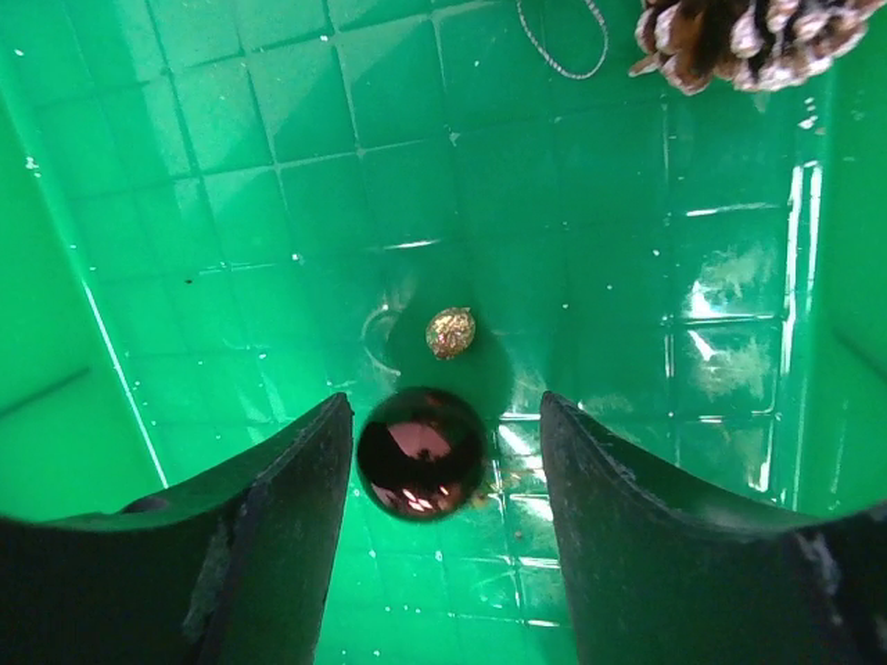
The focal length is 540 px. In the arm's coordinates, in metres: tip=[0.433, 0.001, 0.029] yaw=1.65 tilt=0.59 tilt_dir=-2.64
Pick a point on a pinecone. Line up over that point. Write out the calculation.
Pinecone: pixel (762, 45)
Going straight down, the gripper lands at: (442, 409)
Offset right in the image ≈ 0.062 m
Offset up in the image ≈ 0.083 m
Image right, in the arm's axes = (cos(yaw), sin(yaw)) = (cos(1.65), sin(1.65)) = (-0.079, 0.997)
Image up, in the arm's axes = (-sin(yaw), cos(yaw)) = (-0.997, -0.079)
Move = offset right × image right + offset up × image up = 0.062 × (-0.079, 0.997) + 0.083 × (-0.997, -0.079) = (-0.088, 0.055) m
New position = tip + move = (0.433, 0.001) + (-0.088, 0.055) = (0.345, 0.056) m
Distance to move = √((-0.088)² + 0.055²) = 0.104 m
Already lined up (within 0.02 m)? 0.104 ≥ 0.02, so no
